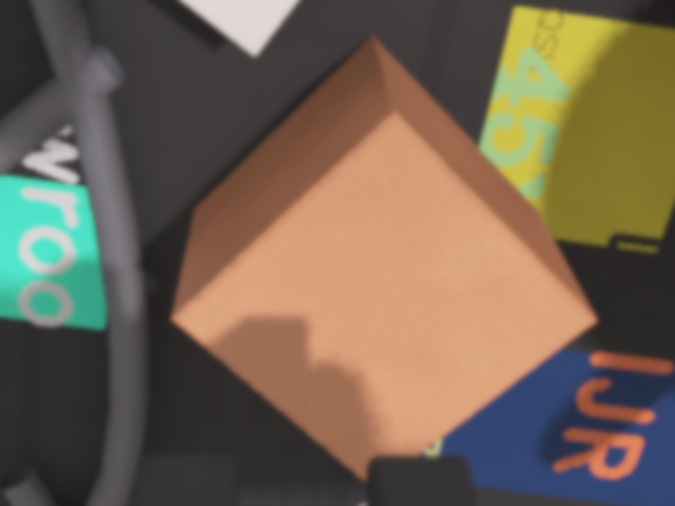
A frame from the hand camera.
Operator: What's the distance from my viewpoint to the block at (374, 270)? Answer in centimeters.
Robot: About 13.1 cm.
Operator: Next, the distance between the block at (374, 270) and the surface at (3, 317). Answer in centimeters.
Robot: They're about 7.8 cm apart.
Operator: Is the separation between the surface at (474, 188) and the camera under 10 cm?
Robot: no
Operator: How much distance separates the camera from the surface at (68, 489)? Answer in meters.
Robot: Estimated at 0.191 m.
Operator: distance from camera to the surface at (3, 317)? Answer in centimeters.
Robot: Approximately 17.5 cm.
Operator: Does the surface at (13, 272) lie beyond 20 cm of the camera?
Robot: no
